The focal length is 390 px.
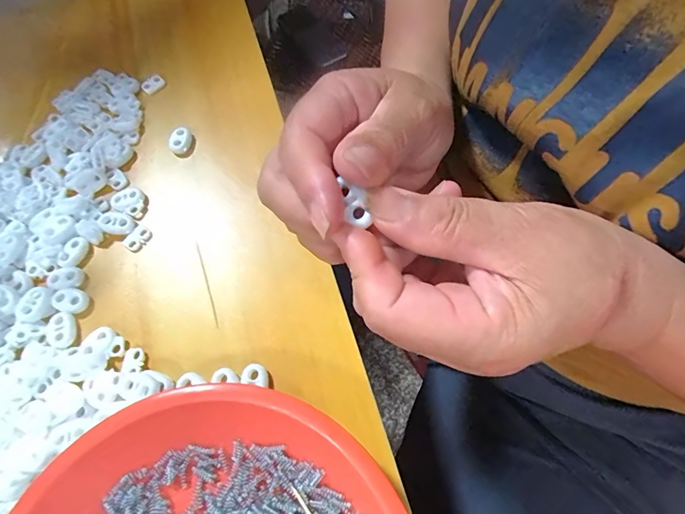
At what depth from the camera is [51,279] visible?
0.249m

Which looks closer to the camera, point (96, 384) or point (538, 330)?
point (538, 330)

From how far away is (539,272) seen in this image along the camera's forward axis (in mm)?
128

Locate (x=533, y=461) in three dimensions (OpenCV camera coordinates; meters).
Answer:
(0.131, 0.140, 0.265)

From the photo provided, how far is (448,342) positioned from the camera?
12.5 cm

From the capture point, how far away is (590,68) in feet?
0.531

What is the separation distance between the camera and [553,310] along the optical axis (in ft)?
0.412

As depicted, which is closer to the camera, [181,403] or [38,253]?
[181,403]

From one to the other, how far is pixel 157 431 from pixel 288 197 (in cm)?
13.9

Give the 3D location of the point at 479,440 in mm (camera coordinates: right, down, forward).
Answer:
(99, 133, 281)

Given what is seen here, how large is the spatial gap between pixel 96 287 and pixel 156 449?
0.381 feet

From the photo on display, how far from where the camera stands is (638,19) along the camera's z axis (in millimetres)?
149

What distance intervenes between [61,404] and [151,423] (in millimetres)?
62

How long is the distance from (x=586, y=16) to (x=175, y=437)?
26.9cm

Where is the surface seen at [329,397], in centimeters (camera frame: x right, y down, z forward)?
(-0.7, 7.7, 21.3)

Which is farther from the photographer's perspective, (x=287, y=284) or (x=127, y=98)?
(x=127, y=98)

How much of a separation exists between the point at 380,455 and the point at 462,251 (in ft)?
0.404

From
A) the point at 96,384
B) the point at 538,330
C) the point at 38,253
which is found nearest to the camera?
the point at 538,330

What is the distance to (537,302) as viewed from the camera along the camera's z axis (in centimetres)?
12.6

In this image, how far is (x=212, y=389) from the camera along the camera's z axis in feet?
0.640

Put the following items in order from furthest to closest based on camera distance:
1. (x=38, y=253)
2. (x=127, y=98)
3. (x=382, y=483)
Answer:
1. (x=127, y=98)
2. (x=38, y=253)
3. (x=382, y=483)

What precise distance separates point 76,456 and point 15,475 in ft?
0.125

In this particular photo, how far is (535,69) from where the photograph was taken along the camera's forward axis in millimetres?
178
